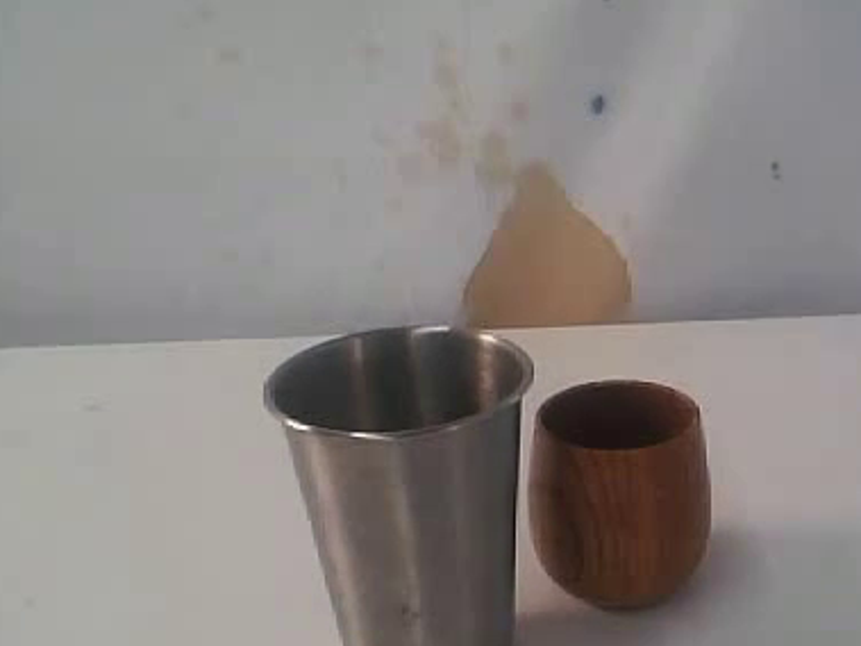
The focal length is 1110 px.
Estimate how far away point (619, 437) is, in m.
0.469
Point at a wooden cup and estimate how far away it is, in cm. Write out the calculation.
Position in the image: (619, 460)
Edge pixels: (620, 381), (620, 608)
Size in pixels = 608 − 381 = 227 px
Physical size ≈ 9.4 cm
Depth = focal length × physical size ÷ size in pixels = 1110 × 9.4 ÷ 227 = 46.0 cm
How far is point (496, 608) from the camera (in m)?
0.399
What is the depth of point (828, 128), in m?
0.699
